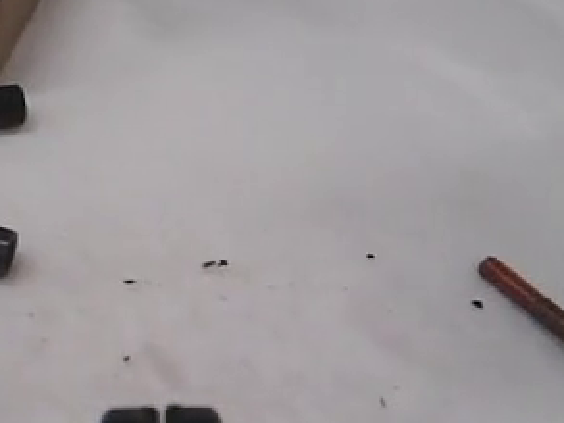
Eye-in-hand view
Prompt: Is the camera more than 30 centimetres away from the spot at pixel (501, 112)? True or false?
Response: True.

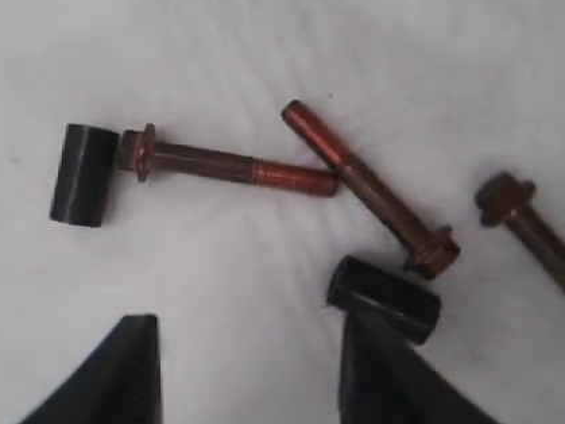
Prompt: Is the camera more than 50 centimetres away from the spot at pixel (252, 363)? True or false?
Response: False.

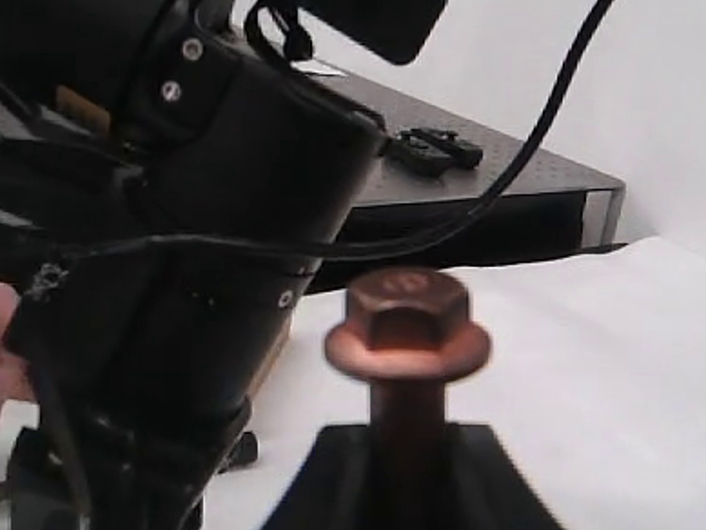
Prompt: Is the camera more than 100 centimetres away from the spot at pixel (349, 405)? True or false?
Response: False.

